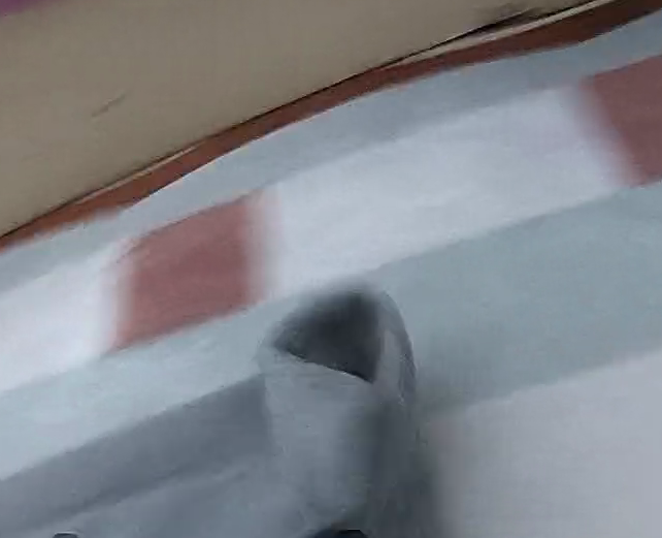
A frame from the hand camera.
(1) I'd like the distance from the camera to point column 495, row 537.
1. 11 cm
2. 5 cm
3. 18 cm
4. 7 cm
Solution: 3.
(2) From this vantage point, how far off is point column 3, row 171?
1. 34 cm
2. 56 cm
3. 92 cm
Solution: 1.
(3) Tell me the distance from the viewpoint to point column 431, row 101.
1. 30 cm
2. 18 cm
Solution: 1.
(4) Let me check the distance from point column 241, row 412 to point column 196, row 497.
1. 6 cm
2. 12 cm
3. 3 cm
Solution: 3.
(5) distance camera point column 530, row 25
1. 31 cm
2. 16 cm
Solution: 1.
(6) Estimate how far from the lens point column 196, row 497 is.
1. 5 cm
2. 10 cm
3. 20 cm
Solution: 3.
